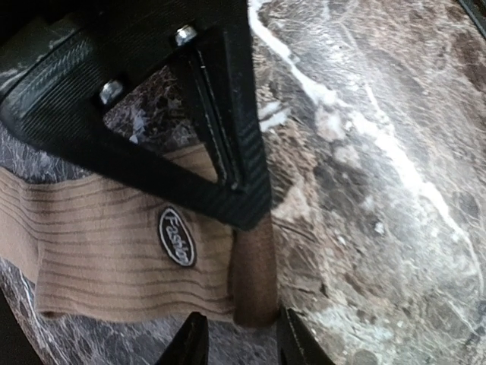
**Question:** Counting items across the picture from one side, which side, right or left, should you count from for the tan sock at [105, 250] to be counted after the oval badge?
**Answer:** right

**Question:** Suppose a caption reads 'the oval badge appears on the right side of the tan sock at [105, 250]'. Is the caption correct?
**Answer:** yes

